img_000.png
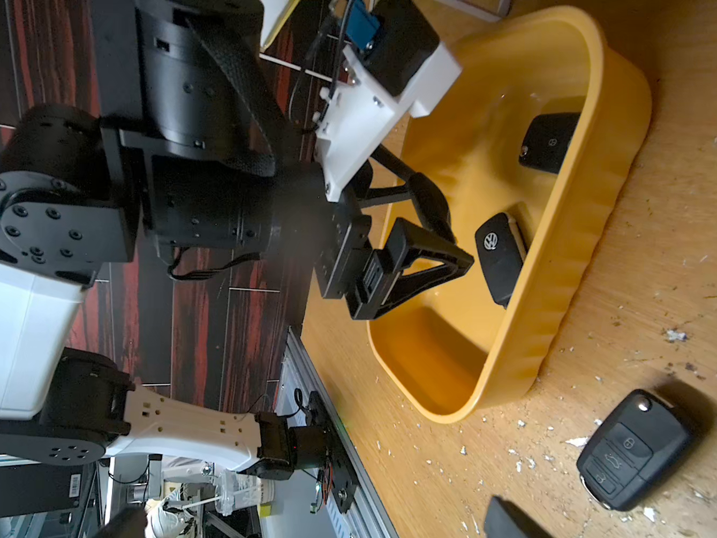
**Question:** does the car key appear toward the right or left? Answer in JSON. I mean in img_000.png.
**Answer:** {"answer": "right"}

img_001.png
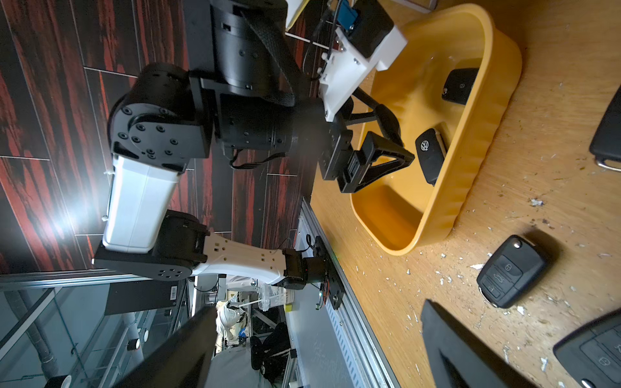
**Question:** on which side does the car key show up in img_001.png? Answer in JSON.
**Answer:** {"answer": "right"}

